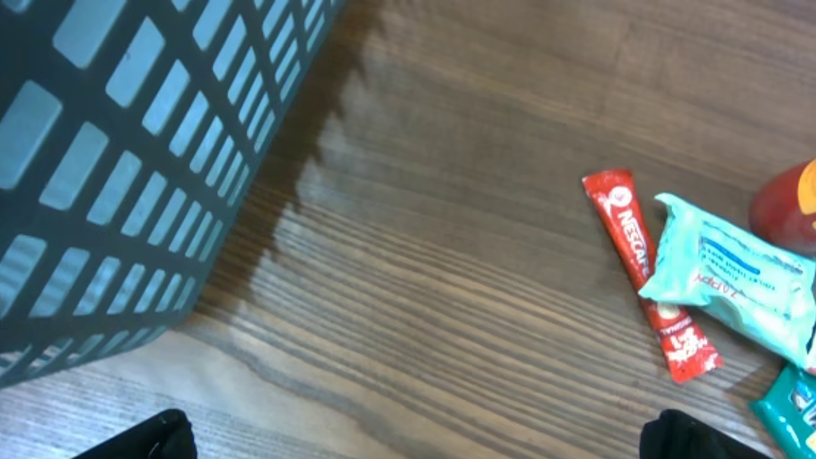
1. How much approach distance remains between the fingertips and the grey plastic lattice basket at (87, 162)?
8.0 cm.
2. Up-down offset from the TCP line to the grey plastic lattice basket, per the wrist camera?
Up 3.5 cm.
3. For alignment with the grey plastic lattice basket, is a rightward move of the end effector required?
No.
